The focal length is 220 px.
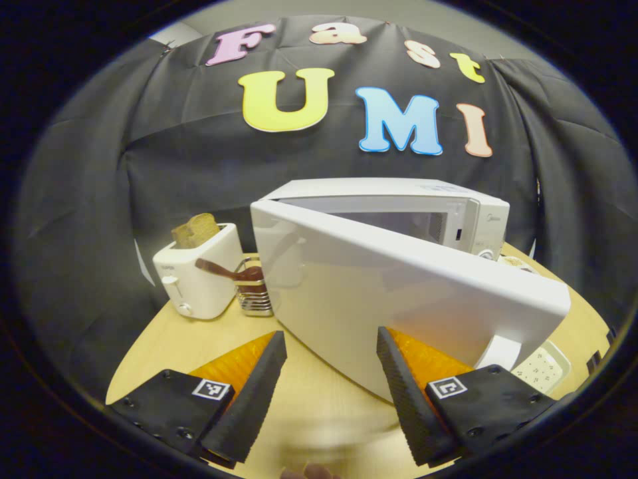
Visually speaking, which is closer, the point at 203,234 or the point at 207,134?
the point at 203,234

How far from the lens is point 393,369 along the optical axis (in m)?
0.094

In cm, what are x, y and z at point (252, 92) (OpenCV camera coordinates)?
(-25.8, -61.9, 57.5)

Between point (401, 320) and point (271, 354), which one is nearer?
point (271, 354)

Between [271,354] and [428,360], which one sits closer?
[428,360]

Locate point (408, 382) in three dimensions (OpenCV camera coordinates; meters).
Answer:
(0.042, 0.078, 0.072)

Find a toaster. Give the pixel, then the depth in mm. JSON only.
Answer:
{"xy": [196, 273], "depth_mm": 369}

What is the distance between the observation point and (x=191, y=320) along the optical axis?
40.5cm

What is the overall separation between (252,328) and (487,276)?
1.424ft

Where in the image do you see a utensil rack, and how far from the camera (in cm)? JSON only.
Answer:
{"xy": [253, 289], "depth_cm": 41.4}

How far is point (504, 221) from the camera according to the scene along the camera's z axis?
0.273 m

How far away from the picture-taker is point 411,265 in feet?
0.412

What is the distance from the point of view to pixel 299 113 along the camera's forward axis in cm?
63.9

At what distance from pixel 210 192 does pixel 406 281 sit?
0.764 meters

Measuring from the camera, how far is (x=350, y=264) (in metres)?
0.171

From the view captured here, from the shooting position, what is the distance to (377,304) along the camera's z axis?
15.9cm

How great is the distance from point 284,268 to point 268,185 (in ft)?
1.783

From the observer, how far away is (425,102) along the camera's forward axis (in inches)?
25.02

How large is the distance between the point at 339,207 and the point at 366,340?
0.215 metres
